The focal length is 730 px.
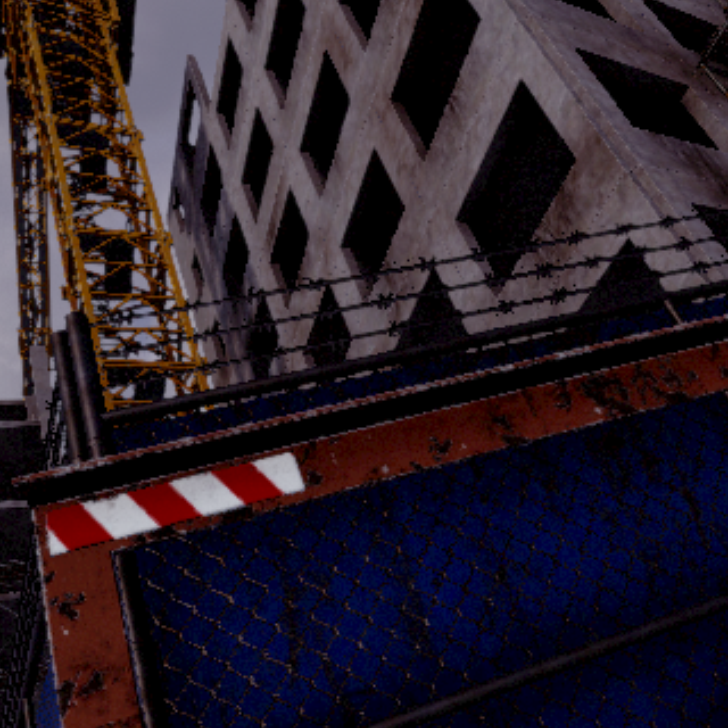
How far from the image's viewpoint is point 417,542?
2.09 meters

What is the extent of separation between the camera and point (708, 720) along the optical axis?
5.64ft

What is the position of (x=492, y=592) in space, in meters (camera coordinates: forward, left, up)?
(1.95, -0.36, -0.64)

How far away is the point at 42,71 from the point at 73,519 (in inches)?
1132

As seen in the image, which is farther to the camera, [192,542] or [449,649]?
[192,542]

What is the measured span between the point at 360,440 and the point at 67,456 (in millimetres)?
1153

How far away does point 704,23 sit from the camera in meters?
18.3

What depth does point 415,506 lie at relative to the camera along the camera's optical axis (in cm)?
214

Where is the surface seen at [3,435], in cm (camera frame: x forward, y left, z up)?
(3340, 1477, -336)

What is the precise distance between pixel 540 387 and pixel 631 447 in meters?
0.53

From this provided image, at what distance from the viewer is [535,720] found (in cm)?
172

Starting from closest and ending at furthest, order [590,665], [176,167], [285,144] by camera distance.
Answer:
[590,665] < [285,144] < [176,167]

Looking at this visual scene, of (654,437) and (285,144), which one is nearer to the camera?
(654,437)

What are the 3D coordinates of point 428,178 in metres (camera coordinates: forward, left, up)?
(16.04, -1.46, 3.69)

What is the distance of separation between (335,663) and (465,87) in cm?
1436

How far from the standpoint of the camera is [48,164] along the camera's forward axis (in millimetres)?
27048

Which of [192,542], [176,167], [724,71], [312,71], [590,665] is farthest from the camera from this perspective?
[176,167]

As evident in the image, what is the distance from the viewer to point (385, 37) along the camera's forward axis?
17798 mm

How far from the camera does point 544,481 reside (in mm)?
2195

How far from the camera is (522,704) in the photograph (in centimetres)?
177

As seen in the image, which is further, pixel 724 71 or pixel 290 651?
pixel 724 71

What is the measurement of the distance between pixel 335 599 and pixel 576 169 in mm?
11041

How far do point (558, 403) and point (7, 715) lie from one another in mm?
3914
